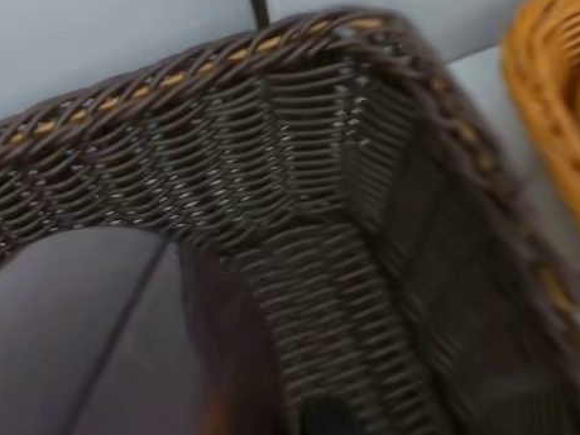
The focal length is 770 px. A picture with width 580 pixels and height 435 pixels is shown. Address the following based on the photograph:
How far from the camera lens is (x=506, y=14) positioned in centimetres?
38.1

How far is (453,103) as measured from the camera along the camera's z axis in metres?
0.28

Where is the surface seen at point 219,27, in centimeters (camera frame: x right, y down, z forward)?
(-3.7, -9.8, 39.8)

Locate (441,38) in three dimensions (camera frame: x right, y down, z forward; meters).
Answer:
(0.074, -0.088, 0.384)

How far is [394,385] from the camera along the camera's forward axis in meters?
0.33

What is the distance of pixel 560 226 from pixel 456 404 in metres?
0.09

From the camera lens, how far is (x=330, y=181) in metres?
0.35

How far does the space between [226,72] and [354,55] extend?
0.05 metres

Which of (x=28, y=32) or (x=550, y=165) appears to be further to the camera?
(x=28, y=32)

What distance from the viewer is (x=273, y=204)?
0.36 meters

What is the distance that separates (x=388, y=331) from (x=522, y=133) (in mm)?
110

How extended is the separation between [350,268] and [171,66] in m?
0.12

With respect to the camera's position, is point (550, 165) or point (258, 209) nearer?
point (550, 165)

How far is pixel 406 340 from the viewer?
331 mm

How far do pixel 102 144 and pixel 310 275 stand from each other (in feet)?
0.35

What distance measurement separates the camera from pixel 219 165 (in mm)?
342

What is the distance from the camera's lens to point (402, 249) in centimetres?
33.5

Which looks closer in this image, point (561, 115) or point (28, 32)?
point (561, 115)

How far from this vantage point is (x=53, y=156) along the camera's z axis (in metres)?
0.31

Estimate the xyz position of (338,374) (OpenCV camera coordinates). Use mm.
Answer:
(20, 67, 327)

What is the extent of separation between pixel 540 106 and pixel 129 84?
162 millimetres
